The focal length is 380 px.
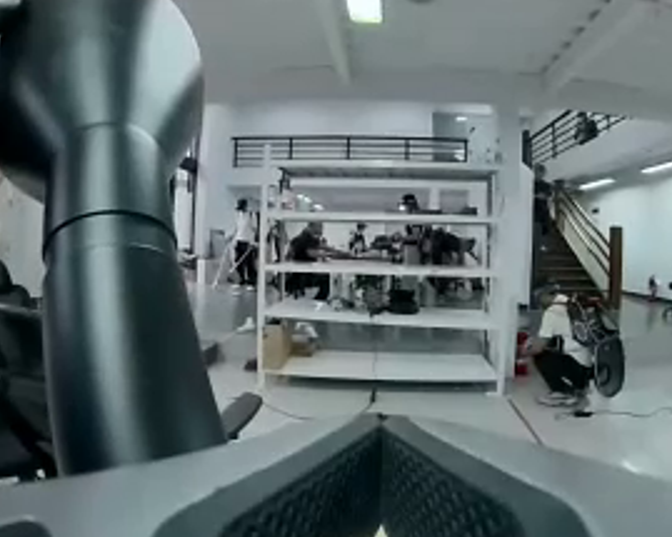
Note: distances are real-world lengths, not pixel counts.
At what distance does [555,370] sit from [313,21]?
3.371 m

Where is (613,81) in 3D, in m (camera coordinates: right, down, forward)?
(2.761, -1.853, 2.913)

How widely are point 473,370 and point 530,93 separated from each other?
8.750 feet

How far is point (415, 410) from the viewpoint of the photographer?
274.6 cm

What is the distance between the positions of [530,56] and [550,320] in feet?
7.589

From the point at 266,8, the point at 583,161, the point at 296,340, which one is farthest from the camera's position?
the point at 583,161

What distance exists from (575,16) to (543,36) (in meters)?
0.370

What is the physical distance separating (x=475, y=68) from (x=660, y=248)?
13.386 feet

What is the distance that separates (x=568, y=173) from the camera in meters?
4.984

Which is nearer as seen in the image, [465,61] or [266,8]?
[266,8]

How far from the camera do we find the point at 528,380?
3.099m

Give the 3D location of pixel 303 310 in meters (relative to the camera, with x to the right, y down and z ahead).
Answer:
(-0.268, 0.350, 3.126)

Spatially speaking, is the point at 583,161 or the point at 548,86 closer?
the point at 548,86

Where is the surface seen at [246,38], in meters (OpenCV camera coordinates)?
(-0.810, -1.931, 2.871)

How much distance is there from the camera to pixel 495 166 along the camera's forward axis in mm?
2915

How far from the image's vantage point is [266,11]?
2.461m

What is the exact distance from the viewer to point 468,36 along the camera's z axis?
2.597 m

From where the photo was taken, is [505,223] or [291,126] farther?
[291,126]

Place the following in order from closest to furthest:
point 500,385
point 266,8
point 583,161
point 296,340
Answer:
point 266,8 → point 500,385 → point 296,340 → point 583,161

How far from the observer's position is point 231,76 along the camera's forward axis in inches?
141.27

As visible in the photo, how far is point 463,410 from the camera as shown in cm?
267.2

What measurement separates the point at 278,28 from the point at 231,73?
1094 mm

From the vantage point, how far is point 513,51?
2722 mm
